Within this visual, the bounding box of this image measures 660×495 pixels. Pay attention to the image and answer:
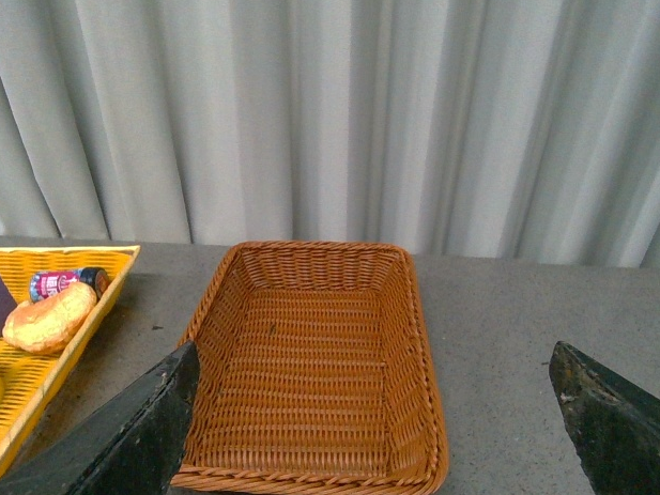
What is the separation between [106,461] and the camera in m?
0.06

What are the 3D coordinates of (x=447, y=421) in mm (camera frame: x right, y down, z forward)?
(115, 171, 411)

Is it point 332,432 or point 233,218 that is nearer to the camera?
point 332,432

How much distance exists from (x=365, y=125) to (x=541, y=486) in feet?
1.60

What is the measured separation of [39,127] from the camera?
2.015 ft

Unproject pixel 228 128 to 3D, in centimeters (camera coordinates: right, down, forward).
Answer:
(-14.7, -17.1, 61.8)

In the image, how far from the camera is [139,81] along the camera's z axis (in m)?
0.58

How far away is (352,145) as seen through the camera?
626mm

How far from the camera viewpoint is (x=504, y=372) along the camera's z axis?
47.1 cm

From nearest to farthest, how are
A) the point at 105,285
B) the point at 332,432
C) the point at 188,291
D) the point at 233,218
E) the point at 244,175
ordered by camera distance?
1. the point at 332,432
2. the point at 105,285
3. the point at 188,291
4. the point at 244,175
5. the point at 233,218

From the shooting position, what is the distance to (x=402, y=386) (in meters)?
0.41

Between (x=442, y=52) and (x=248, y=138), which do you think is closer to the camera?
(x=442, y=52)

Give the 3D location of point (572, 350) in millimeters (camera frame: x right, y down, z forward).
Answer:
(54, 23, 93)

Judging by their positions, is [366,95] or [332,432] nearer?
[332,432]

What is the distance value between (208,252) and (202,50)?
303mm

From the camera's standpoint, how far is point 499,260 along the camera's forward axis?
2.282ft

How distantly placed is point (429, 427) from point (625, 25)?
54.4cm

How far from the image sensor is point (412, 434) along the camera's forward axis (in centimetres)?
35.4

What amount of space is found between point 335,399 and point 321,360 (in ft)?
0.18

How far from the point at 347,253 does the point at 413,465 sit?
0.993 feet

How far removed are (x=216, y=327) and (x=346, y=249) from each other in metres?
0.20

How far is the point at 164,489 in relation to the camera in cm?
8.3

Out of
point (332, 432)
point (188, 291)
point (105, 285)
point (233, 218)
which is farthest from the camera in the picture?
point (233, 218)
